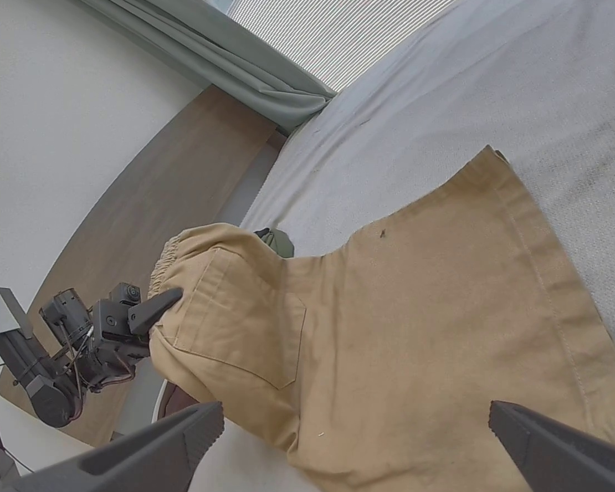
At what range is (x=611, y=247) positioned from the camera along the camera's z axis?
10.5 centimetres

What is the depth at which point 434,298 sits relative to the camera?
0.201m

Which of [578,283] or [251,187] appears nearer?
[578,283]

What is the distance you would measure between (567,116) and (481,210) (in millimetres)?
119

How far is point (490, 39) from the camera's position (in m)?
0.354

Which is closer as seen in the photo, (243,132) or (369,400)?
(369,400)

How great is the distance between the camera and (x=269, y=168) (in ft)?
4.346

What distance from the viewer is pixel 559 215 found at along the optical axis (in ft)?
0.471

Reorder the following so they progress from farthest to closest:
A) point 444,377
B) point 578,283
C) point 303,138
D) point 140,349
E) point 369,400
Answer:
point 303,138 > point 140,349 > point 369,400 > point 444,377 > point 578,283

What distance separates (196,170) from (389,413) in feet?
3.801

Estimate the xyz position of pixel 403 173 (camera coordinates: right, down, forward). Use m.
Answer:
(0.118, -0.092, 0.341)

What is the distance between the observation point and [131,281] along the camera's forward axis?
879 mm

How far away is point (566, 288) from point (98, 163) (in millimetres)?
1292

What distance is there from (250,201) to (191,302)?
3.266ft

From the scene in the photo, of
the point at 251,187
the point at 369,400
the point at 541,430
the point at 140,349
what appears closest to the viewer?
the point at 541,430

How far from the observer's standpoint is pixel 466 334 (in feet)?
0.533

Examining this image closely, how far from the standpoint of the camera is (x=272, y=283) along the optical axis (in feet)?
1.119

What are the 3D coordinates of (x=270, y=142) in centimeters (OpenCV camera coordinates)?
(-19.0, -50.4, 137.1)

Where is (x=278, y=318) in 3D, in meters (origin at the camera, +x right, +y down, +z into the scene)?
(-0.033, 0.080, 0.316)

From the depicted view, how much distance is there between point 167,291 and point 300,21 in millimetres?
1231

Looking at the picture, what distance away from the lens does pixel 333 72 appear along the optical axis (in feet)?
3.883

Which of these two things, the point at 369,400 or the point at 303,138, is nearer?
the point at 369,400

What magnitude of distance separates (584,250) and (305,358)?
258 mm
